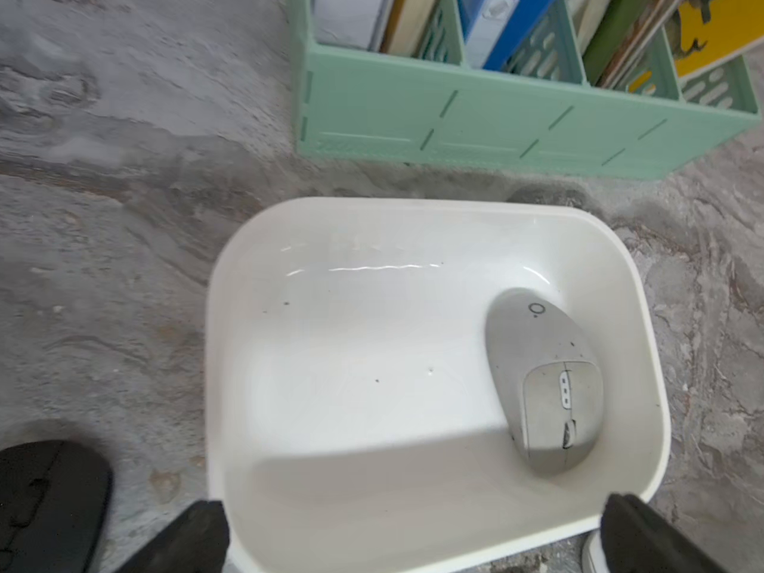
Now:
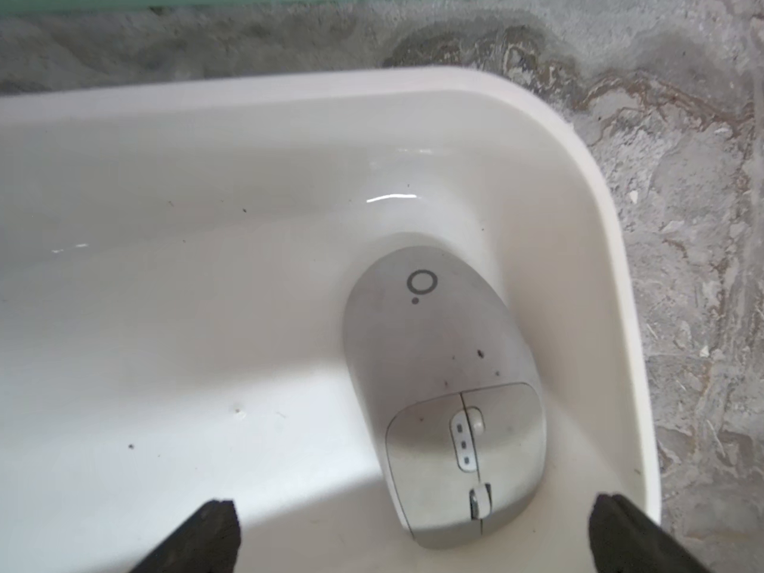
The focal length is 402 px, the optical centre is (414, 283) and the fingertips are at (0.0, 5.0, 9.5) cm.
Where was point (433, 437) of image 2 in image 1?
[549, 384]
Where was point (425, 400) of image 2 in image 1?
[545, 364]
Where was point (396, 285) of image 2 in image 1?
[522, 308]
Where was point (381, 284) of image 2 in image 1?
[513, 307]
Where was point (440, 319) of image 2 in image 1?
[549, 325]
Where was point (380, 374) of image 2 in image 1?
[519, 349]
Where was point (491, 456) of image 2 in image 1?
[578, 400]
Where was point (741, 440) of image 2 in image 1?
[714, 452]
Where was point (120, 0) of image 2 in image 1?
[396, 158]
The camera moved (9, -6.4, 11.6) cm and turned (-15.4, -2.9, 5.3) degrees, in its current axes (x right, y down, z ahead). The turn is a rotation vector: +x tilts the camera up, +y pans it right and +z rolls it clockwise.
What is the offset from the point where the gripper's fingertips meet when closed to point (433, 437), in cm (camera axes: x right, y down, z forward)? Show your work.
Same point in image 1: (549, 384)
Lens distortion: small
Corrected for the turn = (549, 384) rotated by (15.4, 2.9, -5.3) degrees = (572, 261)
Parallax in y = 261 − 437 = -176 px
Pixels from centre = 261 − 283 = -22 px
Depth = (focal length × move down − pixels from centre × move ahead) / parallax = (402 × (-6.4) − (-22) × 11.6) / (-176) = (-2572.8 − (-255.2)) / (-176) = -2317.6 / (-176) = 13.2 cm
Right of the camera ≈ 0.6 cm
Down from the camera ≈ 4.7 cm
From the fingertips = (right, down, depth) − fingertips = (0.6, 4.7, 13.2) − (0.0, 5.0, 9.5) = (0.6, -0.3, 3.7) cm
If I closed now, would that point be between the fingertips? no
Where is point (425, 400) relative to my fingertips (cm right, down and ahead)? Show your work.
Same point in image 1: (545, 364)
Lens distortion: small
Corrected for the turn = (545, 364) rotated by (15.4, 2.9, -5.3) degrees = (568, 242)
Parallax in y = 242 − 400 = -158 px
Pixels from centre = 242 − 283 = -41 px
Depth = (focal length × move down − pixels from centre × move ahead) / parallax = (402 × (-6.4) − (-41) × 11.6) / (-158) = (-2572.8 − (-475.6)) / (-158) = -2097.2 / (-158) = 13.3 cm
Right of the camera ≈ 0.4 cm
Down from the camera ≈ 3.6 cm
From the fingertips = (right, down, depth) − fingertips = (0.4, 3.6, 13.3) − (0.0, 5.0, 9.5) = (0.4, -1.4, 3.8) cm
If I closed now, would that point be between the fingertips? no
